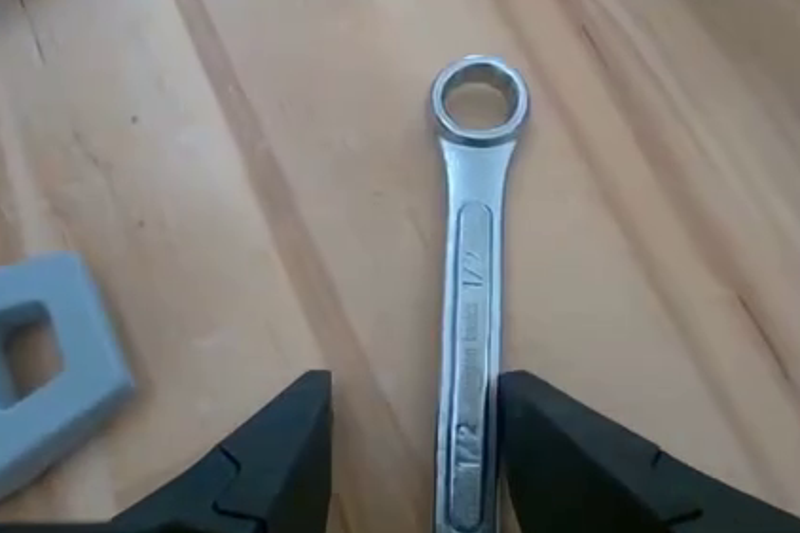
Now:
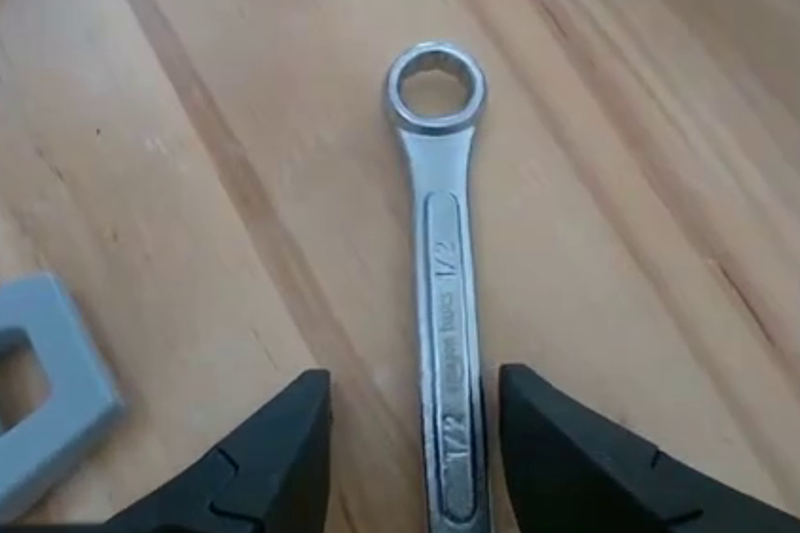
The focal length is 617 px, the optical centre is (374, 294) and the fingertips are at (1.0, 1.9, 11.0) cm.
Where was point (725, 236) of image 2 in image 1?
[748, 267]
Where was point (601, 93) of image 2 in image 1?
[632, 116]
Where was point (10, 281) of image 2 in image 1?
[36, 258]
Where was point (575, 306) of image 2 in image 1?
[593, 325]
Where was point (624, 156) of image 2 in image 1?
[650, 180]
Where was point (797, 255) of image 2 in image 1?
out of view
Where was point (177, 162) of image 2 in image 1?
[207, 156]
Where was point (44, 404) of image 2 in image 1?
[57, 378]
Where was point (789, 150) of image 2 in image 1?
out of view
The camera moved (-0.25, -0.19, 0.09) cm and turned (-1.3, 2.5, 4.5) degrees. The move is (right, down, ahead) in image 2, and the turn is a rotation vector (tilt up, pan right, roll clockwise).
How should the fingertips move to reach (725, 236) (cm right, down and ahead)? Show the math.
Same point in image 1: (748, 267)
Lens distortion: small, but the shift is too small to rely on once the turn is undone
Depth by eye ~ 11.2 cm
Right of the camera = (x - centre x) * depth / focal length = (725 - 374) * 11.2 / 617 = 6.4 cm
Down from the camera = (y - centre y) * depth / focal length = (236 - 294) * 11.2 / 617 = -1.1 cm
Offset = (right, down, depth) - fingertips = (6.4, -1.1, 11.2) - (1.0, 1.9, 11.0) = (5.4, -3.0, 0.2) cm
Is that point where the fingertips would close? no
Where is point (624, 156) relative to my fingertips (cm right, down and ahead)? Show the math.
Same point in image 1: (650, 180)
Lens distortion: small
With the camera's turn undone = (650, 180) rotated by (1.3, -2.5, -4.5) degrees = (609, 148)
Disparity in x = 609 - 624 = -15 px
Pixels from centre = 609 - 374 = 235 px
Depth = (focal length * move right - pixels from centre * move ahead) / disparity = (617 * (-0.25) - 235 * 0.09) / (-15) = (-154.25 - 21.15) / (-15) = -175.4 / (-15) = 11.7 cm
Right of the camera = (x - centre x) * depth / focal length = (624 - 374) * 11.7 / 617 = 4.7 cm
Down from the camera = (y - centre y) * depth / focal length = (156 - 294) * 11.7 / 617 = -2.6 cm
Offset = (right, down, depth) - fingertips = (4.7, -2.6, 11.7) - (1.0, 1.9, 11.0) = (3.7, -4.5, 0.7) cm
Is that point where the fingertips would close? no
